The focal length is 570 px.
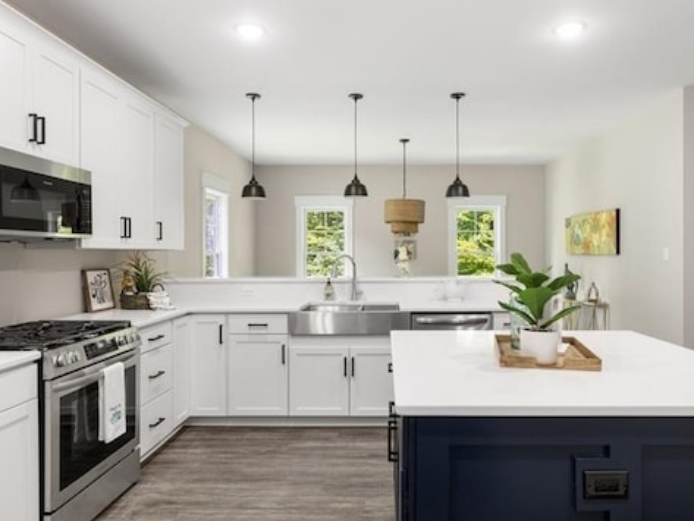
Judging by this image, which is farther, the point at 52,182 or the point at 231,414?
the point at 231,414

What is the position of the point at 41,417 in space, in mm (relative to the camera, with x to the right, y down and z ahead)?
(-1213, 627, 2378)

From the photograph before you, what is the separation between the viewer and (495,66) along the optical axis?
12.9 ft

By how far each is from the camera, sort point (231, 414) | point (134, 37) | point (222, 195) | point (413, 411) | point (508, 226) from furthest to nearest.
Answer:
point (508, 226) → point (222, 195) → point (231, 414) → point (134, 37) → point (413, 411)

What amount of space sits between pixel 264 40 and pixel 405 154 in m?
4.23

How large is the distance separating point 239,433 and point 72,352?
1843mm

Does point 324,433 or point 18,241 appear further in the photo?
point 324,433

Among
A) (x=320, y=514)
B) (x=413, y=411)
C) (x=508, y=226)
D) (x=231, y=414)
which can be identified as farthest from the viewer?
(x=508, y=226)

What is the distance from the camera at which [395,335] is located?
270 cm

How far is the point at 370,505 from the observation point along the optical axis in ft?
9.26

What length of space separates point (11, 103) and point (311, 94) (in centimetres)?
250

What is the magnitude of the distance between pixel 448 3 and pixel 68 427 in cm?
268

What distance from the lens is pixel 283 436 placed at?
4.02 meters

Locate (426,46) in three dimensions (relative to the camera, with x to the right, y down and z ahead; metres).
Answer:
(0.50, -1.33, 3.56)

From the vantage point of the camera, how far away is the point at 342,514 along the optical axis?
8.99 feet

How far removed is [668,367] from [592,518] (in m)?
0.69

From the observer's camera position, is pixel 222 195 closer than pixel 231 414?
No

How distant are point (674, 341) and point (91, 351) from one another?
14.0ft

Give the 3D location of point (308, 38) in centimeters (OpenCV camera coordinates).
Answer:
(-22, -133, 348)

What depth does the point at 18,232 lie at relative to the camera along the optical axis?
8.37 feet

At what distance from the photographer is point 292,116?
5490mm

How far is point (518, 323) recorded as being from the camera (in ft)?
6.98

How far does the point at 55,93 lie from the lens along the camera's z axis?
9.70ft
